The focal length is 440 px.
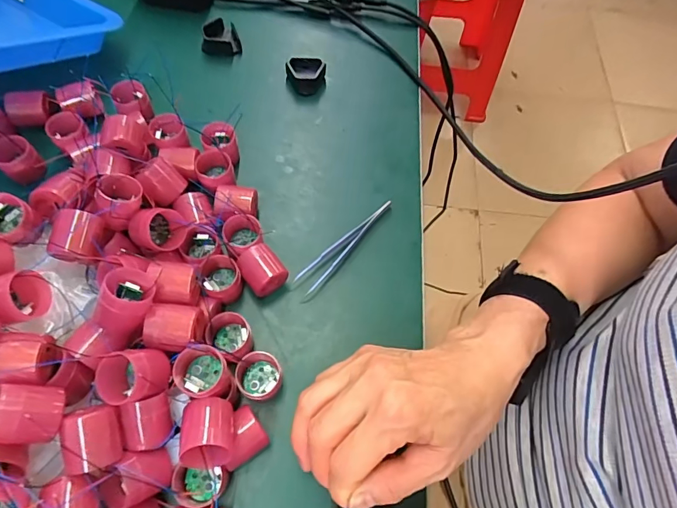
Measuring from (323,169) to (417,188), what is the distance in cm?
8.6

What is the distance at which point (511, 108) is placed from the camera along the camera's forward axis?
1.627m

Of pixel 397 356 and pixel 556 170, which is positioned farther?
pixel 556 170

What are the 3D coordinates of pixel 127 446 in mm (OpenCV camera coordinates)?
(-124, 113, 258)

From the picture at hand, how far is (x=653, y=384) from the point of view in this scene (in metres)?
0.216

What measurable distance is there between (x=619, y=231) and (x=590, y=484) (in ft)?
0.544

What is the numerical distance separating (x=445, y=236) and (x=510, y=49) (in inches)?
32.83

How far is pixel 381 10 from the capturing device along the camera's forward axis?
19.29 inches

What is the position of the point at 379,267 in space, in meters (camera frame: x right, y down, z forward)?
(0.034, 0.011, 0.365)

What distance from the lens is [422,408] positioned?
0.762 feet

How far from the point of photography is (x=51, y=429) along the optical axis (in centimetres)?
23.5

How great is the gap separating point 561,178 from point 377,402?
1726 mm

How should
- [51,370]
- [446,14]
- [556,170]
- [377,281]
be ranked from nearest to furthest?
[51,370] → [377,281] → [446,14] → [556,170]

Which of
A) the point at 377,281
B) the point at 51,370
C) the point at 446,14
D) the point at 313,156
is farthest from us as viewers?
the point at 446,14

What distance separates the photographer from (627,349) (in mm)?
245

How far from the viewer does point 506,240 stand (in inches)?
50.55

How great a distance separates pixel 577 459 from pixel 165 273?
0.962ft

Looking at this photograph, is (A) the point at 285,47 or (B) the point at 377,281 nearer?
(B) the point at 377,281

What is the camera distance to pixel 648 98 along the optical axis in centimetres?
175.5

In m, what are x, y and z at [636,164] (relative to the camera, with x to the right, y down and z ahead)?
(0.222, -0.067, 0.328)

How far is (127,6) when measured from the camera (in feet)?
1.566

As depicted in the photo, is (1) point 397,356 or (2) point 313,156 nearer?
(1) point 397,356

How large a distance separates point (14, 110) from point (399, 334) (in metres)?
0.378
